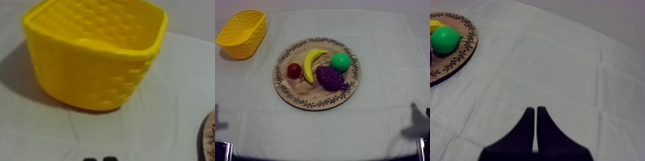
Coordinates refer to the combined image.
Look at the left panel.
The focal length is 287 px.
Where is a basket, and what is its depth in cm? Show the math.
Location: (92, 74)
Endpoints: (22, 24), (150, 66)
Size in the image = sqrt((150 - 22)**2 + (66 - 24)**2) = 135 px
True size ~ 17.9 cm
Depth = focal length * true size / size in the image = 287 * 17.9 / 135 = 38.1 cm
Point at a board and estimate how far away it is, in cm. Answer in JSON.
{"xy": [209, 159], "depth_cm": 37.3}
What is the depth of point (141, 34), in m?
0.511
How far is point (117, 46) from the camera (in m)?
0.550
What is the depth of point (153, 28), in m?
0.477
